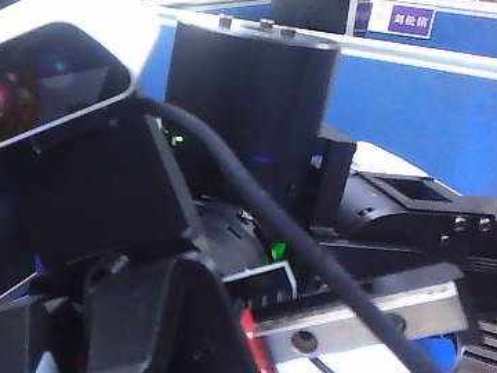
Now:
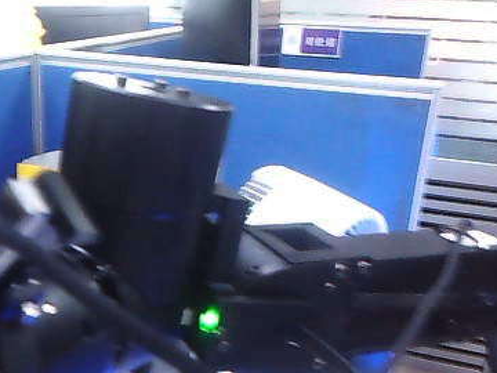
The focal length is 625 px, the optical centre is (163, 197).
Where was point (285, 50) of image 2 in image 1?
[372, 27]
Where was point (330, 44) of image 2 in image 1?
[422, 24]
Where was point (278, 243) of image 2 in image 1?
moved
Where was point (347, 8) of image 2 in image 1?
out of view
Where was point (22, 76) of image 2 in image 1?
hidden
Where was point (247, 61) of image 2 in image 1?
[343, 30]
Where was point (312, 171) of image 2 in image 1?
[400, 152]
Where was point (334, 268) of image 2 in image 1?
moved
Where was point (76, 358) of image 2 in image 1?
moved
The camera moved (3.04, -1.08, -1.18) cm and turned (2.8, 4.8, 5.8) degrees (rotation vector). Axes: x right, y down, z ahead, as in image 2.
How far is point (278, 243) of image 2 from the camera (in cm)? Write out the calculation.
Match in image 1: it moved, so can't triangulate
Depth ≈ 26.5 cm
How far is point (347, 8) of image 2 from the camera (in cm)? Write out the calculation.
Match in image 1: out of view, so can't triangulate
Depth ≈ 213.4 cm
